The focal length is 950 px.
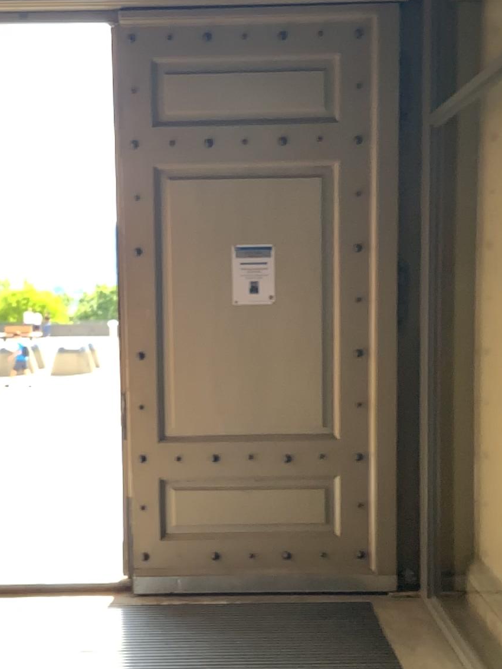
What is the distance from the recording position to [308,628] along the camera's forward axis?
4298mm

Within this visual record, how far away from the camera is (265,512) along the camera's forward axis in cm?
480

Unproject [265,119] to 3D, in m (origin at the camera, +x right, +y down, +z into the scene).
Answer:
(0.07, -1.06, 4.71)

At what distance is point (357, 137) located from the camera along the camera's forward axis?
15.5ft

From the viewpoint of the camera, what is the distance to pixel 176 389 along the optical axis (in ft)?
15.6

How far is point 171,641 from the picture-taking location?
13.5 ft

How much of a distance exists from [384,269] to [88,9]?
1906mm

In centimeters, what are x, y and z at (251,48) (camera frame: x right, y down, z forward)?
(0, -139, 467)

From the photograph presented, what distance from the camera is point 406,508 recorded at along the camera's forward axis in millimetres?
4711

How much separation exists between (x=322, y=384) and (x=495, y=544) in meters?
1.14

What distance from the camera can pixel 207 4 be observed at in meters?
4.62

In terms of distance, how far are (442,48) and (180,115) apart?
51.1 inches

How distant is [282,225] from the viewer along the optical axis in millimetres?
4732

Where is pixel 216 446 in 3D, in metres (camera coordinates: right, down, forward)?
(-0.18, 0.57, 4.78)

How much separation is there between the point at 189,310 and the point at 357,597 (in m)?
1.66

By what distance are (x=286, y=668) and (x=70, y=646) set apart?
965mm

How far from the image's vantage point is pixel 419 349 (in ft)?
15.3
